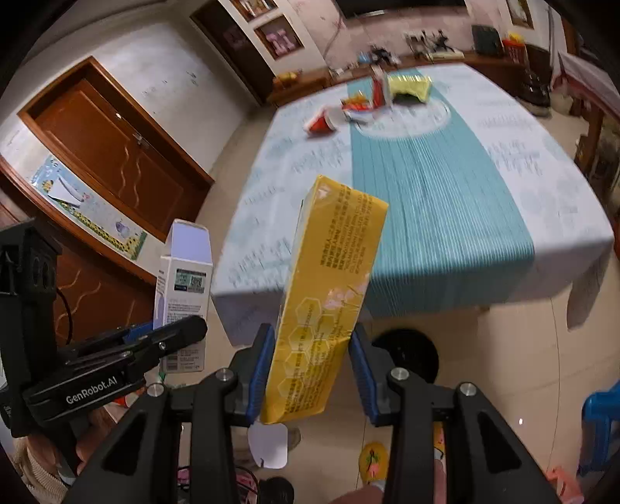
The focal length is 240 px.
depth reading for the long yellow box @ <329, 295> (centimeters) = 10
depth to the spot at pixel <216, 360> (centimeters) = 114
the spot at pixel <158, 156> camera range (centimeters) = 177
3D dist the spot at pixel <216, 360> to the long yellow box @ <329, 295> (centimeters) = 126
depth of the spot at pixel <116, 258> (centimeters) = 127
farther item, the spot at pixel <139, 175> vs the spot at pixel <415, 289> = spot at pixel <139, 175>
